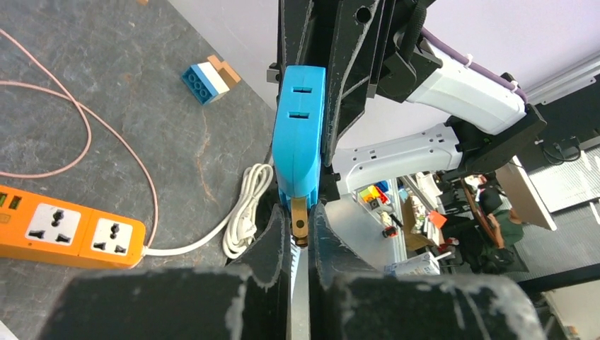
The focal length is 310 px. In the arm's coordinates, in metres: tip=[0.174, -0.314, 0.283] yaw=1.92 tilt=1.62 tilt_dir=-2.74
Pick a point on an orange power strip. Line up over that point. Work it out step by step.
Orange power strip: at (56, 231)
Spot straight below the gripper: (94, 331)
Gap right in the image ≈ -0.071 m
Gap up in the image ≈ 0.061 m
Image right, in the arm's axes = (cos(yaw), sin(yaw)) = (cos(1.92), sin(1.92)) = (-0.342, 0.940)
Image up, in the arm's axes = (-sin(yaw), cos(yaw)) = (-0.940, -0.342)
Move = gap right × image right + gap up × image up = -0.071 × (-0.342, 0.940) + 0.061 × (-0.940, -0.342) = (-0.033, -0.088) m
New position = tip + move = (0.174, -0.314) + (-0.033, -0.088) = (0.141, -0.402) m
Length of the move = √((-0.033)² + (-0.088)²) = 0.094 m
Lined up to begin with (within 0.02 m)? 0.094 ≥ 0.02, so no
